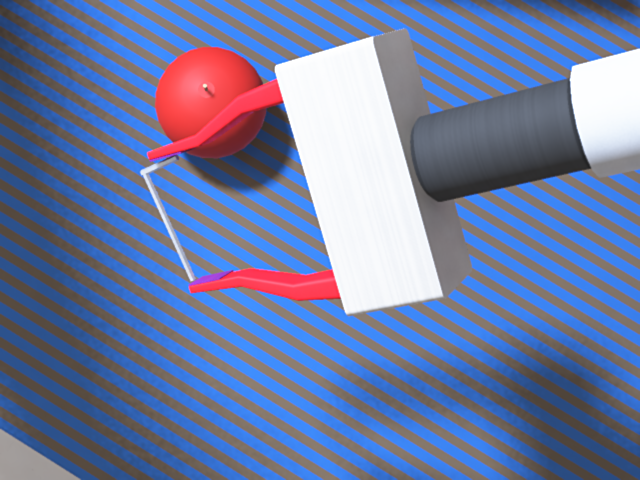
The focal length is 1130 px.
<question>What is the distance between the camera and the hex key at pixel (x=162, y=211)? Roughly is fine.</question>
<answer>roughly 0.58 metres</answer>
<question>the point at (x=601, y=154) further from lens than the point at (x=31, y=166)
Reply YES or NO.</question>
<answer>NO</answer>
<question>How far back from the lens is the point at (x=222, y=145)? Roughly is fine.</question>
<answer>roughly 0.76 metres</answer>
